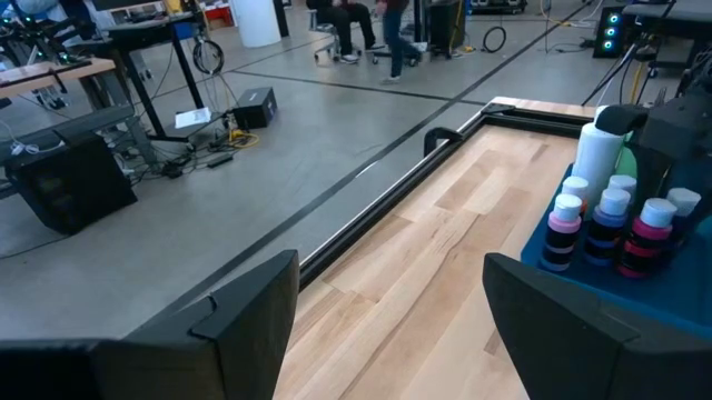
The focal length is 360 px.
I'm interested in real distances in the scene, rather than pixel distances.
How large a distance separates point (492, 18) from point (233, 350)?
662.6 cm

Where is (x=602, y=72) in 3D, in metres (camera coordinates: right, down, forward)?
(2.289, -1.231, 3.353)

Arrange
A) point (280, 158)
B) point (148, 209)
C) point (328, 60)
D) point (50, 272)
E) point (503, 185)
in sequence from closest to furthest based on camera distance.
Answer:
point (503, 185)
point (50, 272)
point (148, 209)
point (280, 158)
point (328, 60)

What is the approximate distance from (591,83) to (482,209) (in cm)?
337.0

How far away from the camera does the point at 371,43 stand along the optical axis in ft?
15.293

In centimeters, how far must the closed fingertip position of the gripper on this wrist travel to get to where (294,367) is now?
33.1

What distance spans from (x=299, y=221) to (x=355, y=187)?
0.442 meters

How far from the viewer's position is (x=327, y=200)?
2.232m

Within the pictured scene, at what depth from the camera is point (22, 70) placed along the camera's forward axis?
2.282 m

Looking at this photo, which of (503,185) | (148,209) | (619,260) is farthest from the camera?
(148,209)

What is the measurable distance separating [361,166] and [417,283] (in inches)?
82.16

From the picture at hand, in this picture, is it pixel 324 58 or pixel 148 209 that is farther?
pixel 324 58

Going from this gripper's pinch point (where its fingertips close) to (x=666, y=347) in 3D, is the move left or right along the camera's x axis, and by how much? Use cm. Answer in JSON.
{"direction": "right", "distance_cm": 3.8}

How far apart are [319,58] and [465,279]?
5160 mm

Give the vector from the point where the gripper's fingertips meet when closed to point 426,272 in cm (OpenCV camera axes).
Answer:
(7.9, 7.3, 36.8)

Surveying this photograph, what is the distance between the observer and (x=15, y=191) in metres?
2.336

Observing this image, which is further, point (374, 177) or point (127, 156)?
point (127, 156)

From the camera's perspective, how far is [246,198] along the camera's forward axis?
2376 mm

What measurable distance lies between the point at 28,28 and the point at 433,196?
3071 mm

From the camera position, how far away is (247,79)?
4658 mm

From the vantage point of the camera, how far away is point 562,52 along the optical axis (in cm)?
397.1

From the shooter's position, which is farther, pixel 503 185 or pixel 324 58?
pixel 324 58

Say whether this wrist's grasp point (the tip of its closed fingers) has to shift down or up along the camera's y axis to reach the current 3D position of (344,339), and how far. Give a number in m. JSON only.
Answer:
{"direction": "down", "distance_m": 0.136}

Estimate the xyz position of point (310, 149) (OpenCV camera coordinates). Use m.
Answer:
(-0.379, -0.425, 2.840)

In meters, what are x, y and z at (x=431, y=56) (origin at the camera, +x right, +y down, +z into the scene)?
(0.903, -1.852, 4.507)

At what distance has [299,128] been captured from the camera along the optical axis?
3.224 m

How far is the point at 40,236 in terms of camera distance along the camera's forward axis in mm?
2325
